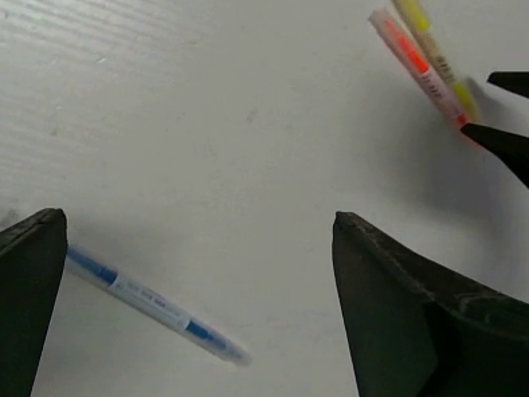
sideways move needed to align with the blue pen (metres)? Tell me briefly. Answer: About 0.042 m left, I think.
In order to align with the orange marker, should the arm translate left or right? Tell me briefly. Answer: I'm going with right.
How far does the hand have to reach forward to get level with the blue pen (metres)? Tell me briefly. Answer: 0.028 m along the approach axis.
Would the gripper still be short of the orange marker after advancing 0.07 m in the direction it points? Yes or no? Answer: yes
